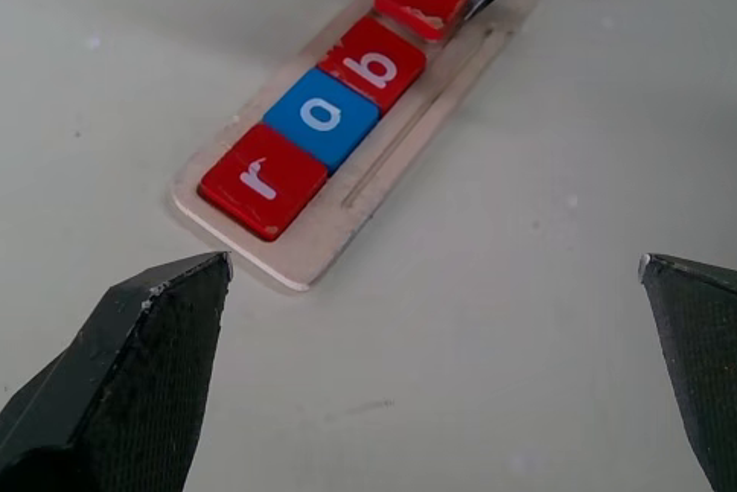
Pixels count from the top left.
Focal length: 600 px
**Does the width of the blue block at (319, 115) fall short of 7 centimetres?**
Yes

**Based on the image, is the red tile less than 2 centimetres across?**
No

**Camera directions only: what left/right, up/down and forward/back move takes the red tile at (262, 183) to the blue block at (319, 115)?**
Right 1.7 centimetres, then up 2.5 centimetres, then forward 1.5 centimetres

